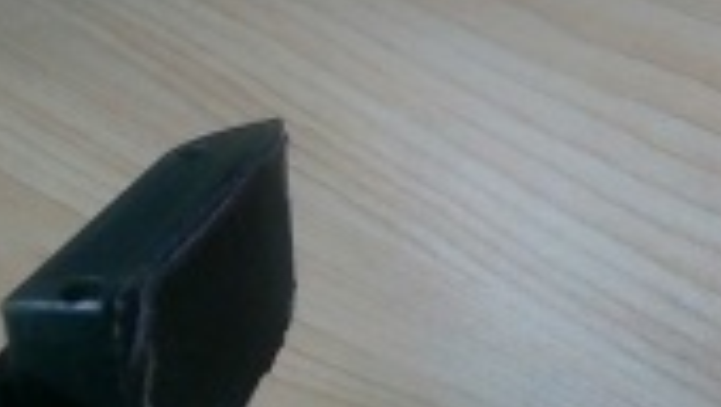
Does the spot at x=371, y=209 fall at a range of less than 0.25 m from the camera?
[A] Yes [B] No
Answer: A
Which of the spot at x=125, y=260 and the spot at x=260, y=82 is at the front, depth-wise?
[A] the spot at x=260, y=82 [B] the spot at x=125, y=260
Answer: B
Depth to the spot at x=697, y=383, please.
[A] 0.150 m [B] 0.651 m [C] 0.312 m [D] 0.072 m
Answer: A
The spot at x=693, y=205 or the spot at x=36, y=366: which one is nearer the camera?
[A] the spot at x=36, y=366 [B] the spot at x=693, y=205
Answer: A
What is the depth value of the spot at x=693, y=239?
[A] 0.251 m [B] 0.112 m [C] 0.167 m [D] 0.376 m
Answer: C
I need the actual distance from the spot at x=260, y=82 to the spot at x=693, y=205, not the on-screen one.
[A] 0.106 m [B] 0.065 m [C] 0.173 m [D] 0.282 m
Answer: A
